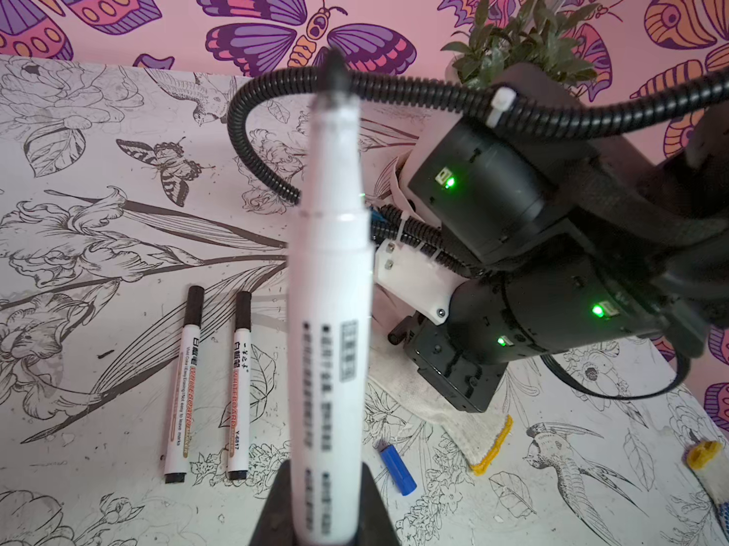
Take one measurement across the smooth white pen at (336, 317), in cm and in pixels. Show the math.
Actual span ≈ 1.2 cm
Opposite edges: (288, 317), (369, 318)
Span in the image = √((369 - 288)² + (318 - 317)²) = 81 px
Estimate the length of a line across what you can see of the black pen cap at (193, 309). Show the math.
Actual span ≈ 3.1 cm
Opposite edges: (192, 324), (196, 285)
Span in the image = √((196 - 192)² + (324 - 285)²) = 39 px
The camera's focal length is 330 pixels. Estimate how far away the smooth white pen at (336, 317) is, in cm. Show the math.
Depth = focal length · actual span / span in the image = 330 · 1.2 / 81 = 4.9 cm
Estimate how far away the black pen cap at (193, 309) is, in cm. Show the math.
Depth = focal length · actual span / span in the image = 330 · 3.1 / 39 = 26.2 cm
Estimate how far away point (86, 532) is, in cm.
19.8
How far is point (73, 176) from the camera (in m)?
0.302
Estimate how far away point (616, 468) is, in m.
0.353
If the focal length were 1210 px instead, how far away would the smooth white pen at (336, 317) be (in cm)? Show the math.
Depth = focal length · actual span / span in the image = 1210 · 1.2 / 81 = 17.9 cm
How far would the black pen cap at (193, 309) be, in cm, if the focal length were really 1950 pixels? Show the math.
Depth = focal length · actual span / span in the image = 1950 · 3.1 / 39 = 155.0 cm
